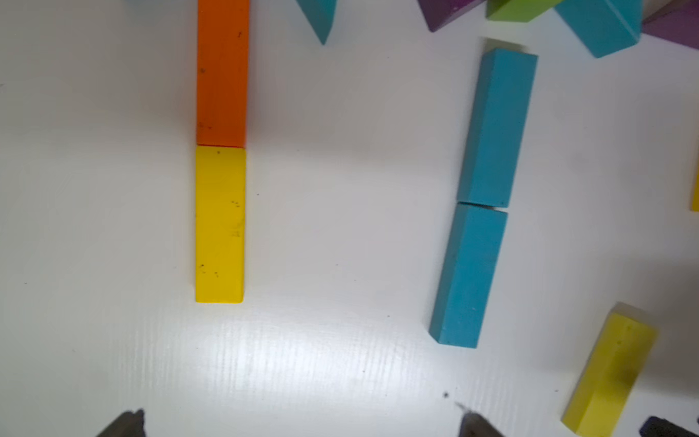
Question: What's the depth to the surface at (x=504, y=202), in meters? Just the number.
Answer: 0.244

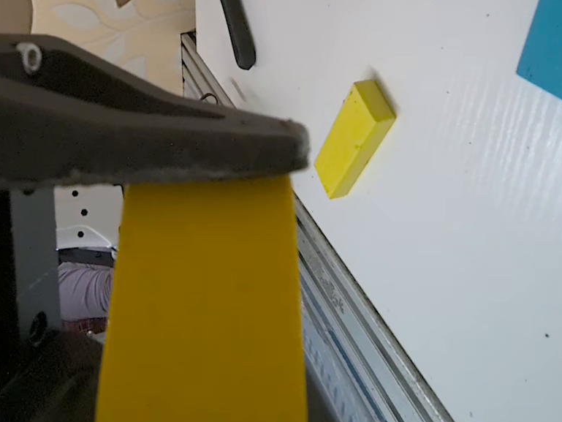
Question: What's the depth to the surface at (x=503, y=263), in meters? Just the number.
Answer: 0.243

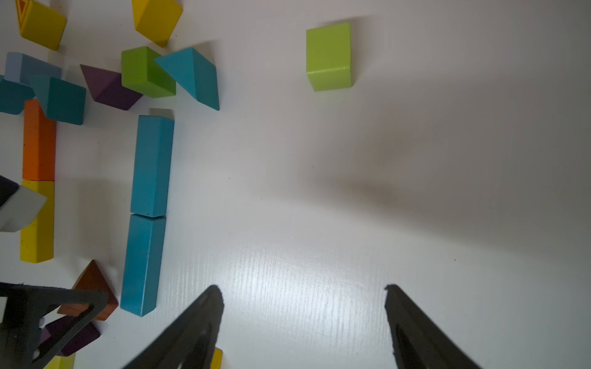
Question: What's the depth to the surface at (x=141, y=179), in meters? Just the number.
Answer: 0.200

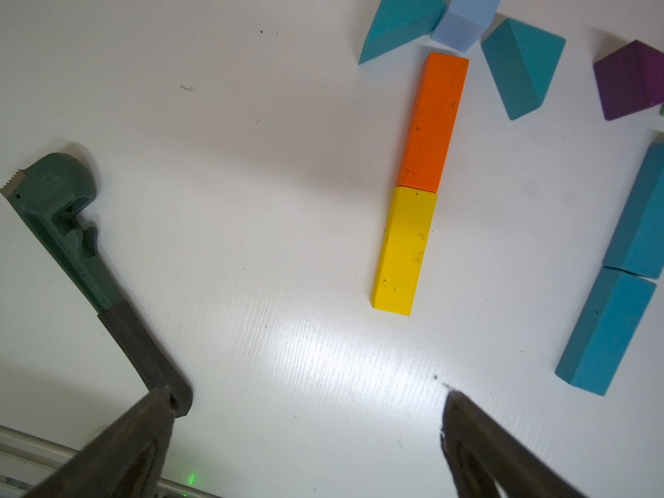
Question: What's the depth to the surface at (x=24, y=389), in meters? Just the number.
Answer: 0.229

